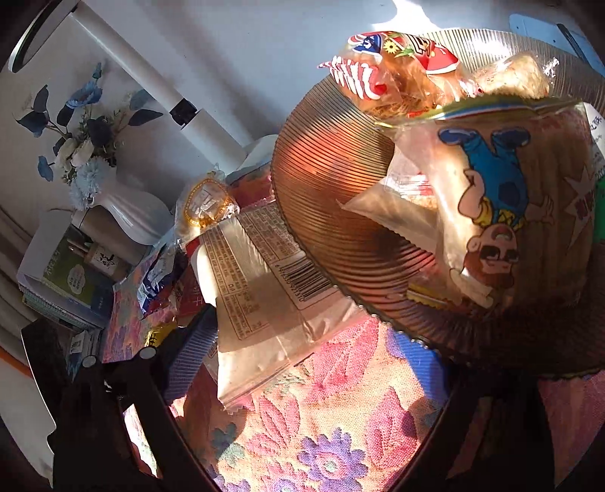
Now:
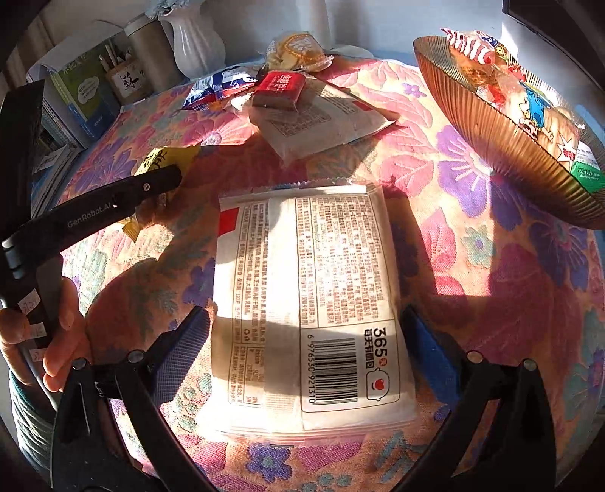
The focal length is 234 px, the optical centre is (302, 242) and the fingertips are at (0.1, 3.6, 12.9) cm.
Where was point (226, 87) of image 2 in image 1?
[158, 292]
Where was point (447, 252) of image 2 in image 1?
[403, 445]
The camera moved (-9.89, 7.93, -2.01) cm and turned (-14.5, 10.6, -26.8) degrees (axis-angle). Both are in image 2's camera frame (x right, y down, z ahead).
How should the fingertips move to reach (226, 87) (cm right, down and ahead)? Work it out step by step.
Same point in image 1: (158, 292)
Lens distortion: too large to triangulate
Estimated depth ≈ 18.2 cm
Right of the camera ≈ -7.4 cm
Down from the camera ≈ -15.0 cm
From the fingertips = (right, down, depth) - fingertips = (-7.4, -15.0, 18.2) - (0.1, 3.6, 12.9) = (-7.5, -18.6, 5.3) cm
Would closing now pinch that exact spot? no
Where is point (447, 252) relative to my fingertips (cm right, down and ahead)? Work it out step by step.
Same point in image 1: (403, 445)
Lens distortion: too large to triangulate
Estimated depth ≈ 12.2 cm
Right of the camera ≈ 8.8 cm
Down from the camera ≈ 0.6 cm
From the fingertips = (right, down, depth) - fingertips = (8.8, 0.6, 12.2) - (0.1, 3.6, 12.9) = (8.7, -3.0, -0.7) cm
Would closing now pinch that exact spot? no
